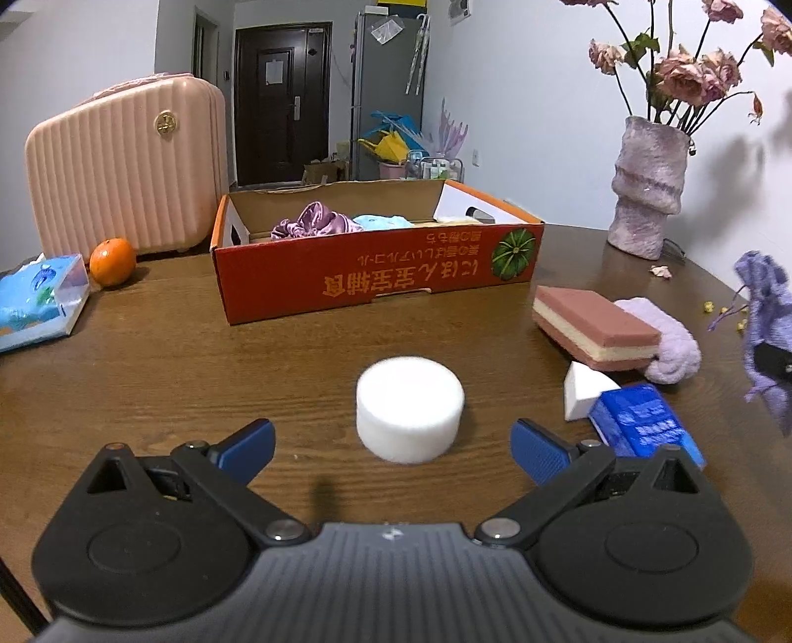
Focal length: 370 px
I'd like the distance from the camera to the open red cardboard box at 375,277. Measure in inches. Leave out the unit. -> 12.7
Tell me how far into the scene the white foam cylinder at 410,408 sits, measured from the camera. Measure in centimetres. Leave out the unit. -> 18.5
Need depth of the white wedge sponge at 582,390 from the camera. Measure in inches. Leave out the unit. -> 8.6
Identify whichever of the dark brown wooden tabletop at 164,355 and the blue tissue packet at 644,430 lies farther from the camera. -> dark brown wooden tabletop
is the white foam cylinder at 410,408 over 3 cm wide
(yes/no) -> Yes
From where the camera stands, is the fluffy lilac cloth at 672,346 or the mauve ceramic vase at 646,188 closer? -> fluffy lilac cloth
